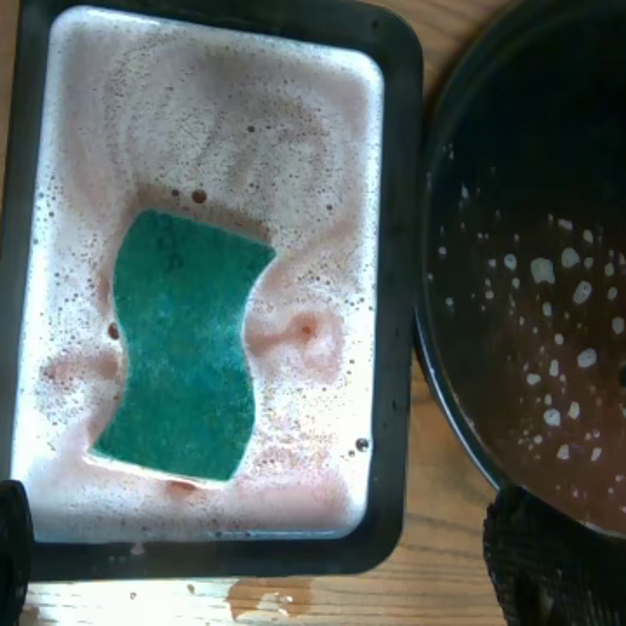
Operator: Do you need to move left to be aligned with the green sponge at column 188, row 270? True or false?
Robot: true
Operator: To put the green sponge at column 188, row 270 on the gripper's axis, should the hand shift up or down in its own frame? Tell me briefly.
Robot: Move down.
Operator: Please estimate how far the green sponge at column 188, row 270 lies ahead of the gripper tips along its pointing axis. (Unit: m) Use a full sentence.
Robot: The forward offset of the green sponge at column 188, row 270 from the gripper's fingertips along the gripper's axis is 0.179 metres.
